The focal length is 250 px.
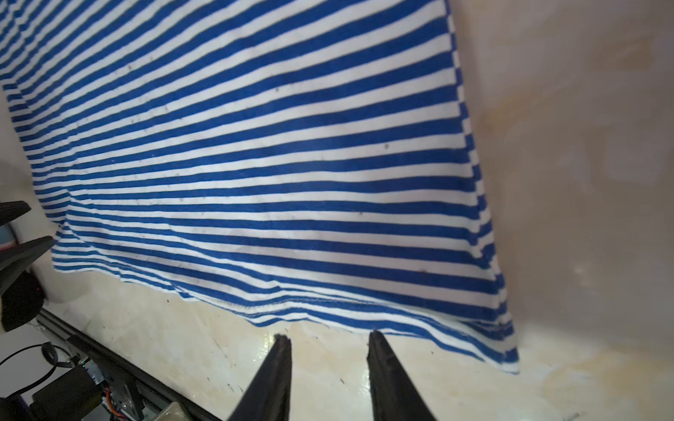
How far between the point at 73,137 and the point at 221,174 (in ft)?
0.566

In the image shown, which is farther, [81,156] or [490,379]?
[81,156]

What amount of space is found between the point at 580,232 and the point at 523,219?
0.015 metres

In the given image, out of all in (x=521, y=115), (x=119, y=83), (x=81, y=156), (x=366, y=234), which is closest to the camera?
(x=521, y=115)

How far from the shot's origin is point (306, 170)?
0.105m

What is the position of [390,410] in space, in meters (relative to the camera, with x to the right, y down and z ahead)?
(0.014, 0.049, 0.068)

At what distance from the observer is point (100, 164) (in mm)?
185

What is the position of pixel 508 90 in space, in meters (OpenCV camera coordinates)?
(0.054, -0.035, 0.080)

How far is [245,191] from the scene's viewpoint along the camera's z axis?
0.405ft

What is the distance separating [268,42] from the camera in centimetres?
9.3

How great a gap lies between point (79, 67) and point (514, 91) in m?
0.248

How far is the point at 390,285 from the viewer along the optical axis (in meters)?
0.111

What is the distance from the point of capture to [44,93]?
0.642 feet

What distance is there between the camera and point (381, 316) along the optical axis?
4.75 inches

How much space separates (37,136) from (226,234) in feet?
0.840

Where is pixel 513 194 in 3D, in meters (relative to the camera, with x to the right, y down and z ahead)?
(0.060, -0.005, 0.088)

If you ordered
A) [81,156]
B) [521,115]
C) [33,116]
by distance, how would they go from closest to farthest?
1. [521,115]
2. [81,156]
3. [33,116]

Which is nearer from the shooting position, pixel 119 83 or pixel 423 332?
pixel 423 332

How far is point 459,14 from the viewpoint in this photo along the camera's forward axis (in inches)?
3.05

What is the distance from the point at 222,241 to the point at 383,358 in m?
0.108

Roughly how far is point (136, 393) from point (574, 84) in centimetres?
49.2

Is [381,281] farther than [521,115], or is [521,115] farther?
[381,281]

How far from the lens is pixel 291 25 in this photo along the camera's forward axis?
87mm
